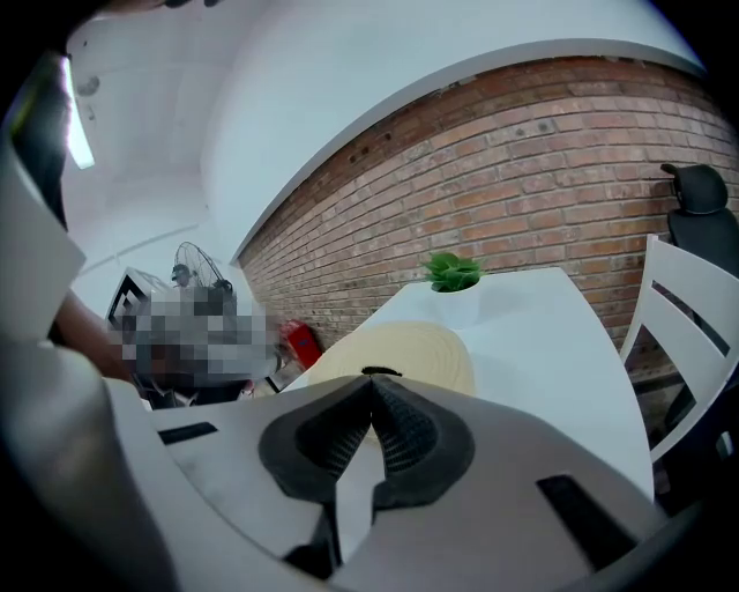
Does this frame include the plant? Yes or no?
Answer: yes
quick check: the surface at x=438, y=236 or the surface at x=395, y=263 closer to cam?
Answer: the surface at x=438, y=236
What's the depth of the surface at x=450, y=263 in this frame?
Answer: 0.349 m
